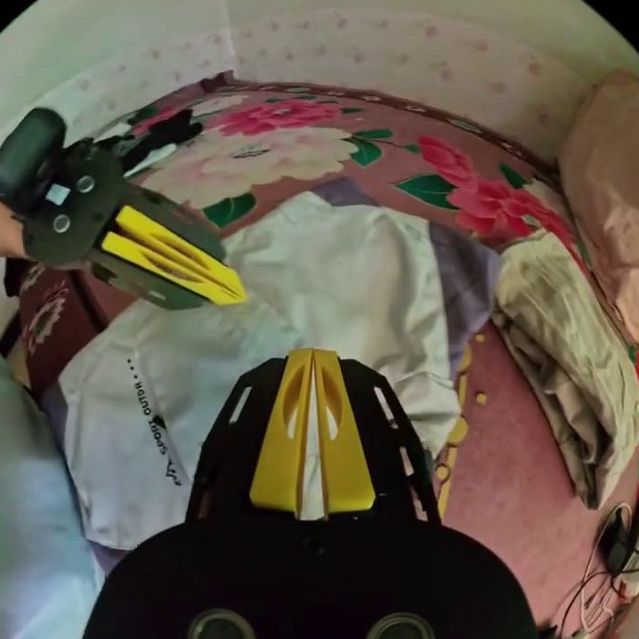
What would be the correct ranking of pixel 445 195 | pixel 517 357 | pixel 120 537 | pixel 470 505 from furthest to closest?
pixel 445 195, pixel 517 357, pixel 470 505, pixel 120 537

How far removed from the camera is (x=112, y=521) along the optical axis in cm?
13.7

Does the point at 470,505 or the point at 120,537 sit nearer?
the point at 120,537

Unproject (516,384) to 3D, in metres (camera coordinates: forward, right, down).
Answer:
(0.272, 0.272, 0.077)

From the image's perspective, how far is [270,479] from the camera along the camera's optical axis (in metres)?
0.058

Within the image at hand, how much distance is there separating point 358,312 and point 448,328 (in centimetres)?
9.8

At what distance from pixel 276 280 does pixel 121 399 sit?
0.207m

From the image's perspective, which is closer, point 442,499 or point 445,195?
point 442,499

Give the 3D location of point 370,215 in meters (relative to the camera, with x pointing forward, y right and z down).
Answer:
(0.299, 0.064, -0.131)

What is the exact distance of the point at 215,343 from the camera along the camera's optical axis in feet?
0.741

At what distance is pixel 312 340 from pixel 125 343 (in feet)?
0.697

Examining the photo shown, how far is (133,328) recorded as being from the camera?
0.778 feet

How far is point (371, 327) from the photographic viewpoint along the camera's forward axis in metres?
0.242

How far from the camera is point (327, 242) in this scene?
0.927ft

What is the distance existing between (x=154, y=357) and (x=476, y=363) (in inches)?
15.15

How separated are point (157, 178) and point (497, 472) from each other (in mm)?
971

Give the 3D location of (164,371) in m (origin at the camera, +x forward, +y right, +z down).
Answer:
(0.214, -0.154, 0.047)

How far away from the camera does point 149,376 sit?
21.2cm

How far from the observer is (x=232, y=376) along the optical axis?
8.35 inches

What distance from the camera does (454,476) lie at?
0.707ft

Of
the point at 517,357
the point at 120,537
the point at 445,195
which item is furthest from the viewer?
the point at 445,195

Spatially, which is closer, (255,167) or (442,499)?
(442,499)

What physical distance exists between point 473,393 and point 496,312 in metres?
0.129
